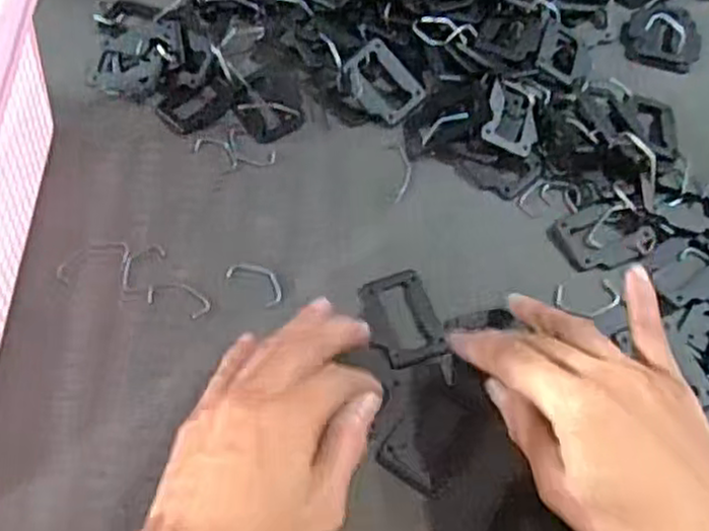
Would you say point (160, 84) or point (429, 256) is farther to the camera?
point (160, 84)

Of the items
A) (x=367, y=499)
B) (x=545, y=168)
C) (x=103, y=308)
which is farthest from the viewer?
(x=545, y=168)

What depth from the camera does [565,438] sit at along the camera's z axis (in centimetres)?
30.2

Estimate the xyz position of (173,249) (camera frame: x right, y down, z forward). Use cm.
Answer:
(-10.4, -0.9, 42.0)

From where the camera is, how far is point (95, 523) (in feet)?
1.130

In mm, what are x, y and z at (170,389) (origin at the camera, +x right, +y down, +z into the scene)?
(-95, 64, 377)

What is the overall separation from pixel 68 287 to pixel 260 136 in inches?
5.79

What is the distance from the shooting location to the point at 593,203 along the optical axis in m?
0.432

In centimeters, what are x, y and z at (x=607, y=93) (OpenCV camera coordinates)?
(16.0, -10.9, 46.3)

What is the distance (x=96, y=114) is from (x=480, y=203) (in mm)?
249

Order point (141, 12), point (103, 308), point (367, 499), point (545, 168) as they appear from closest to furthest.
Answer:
1. point (367, 499)
2. point (103, 308)
3. point (545, 168)
4. point (141, 12)

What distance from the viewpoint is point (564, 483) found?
30.0cm

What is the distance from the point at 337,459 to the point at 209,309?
0.130m

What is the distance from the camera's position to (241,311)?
400 millimetres

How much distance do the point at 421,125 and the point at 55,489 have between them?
291mm

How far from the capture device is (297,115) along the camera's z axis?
1.523 feet

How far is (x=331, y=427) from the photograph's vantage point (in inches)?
12.42

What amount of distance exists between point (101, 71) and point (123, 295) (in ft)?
0.554

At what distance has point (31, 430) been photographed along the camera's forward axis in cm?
36.5

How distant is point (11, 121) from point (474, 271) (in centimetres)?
26.1

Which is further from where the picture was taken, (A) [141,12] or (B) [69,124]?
(A) [141,12]

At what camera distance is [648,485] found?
0.934ft

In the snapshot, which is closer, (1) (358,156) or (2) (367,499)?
(2) (367,499)
